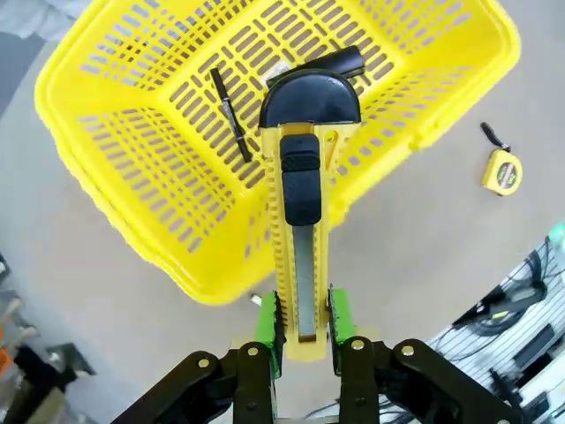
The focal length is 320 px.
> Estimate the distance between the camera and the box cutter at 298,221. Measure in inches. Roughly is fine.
5 inches
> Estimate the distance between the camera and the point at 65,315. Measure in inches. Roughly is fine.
20 inches
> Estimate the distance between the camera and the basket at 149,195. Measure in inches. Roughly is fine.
11 inches
